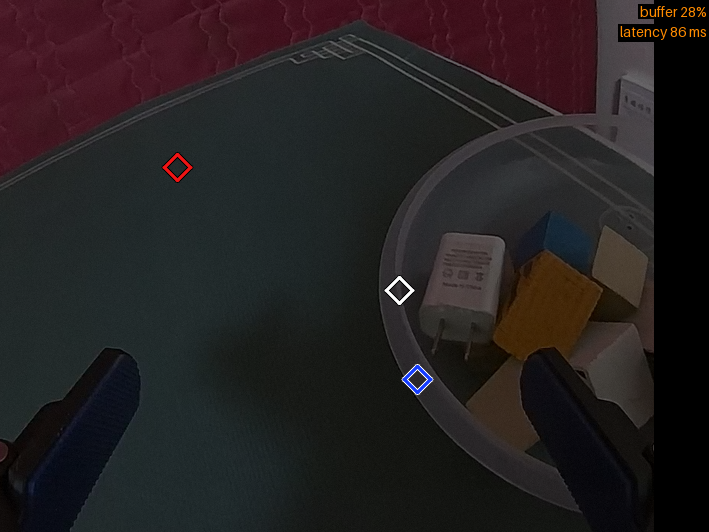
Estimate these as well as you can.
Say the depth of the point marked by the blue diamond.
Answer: 0.160 m
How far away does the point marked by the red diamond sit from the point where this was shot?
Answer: 0.369 m
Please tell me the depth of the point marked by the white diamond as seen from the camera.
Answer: 0.187 m
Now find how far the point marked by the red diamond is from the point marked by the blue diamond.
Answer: 0.287 m
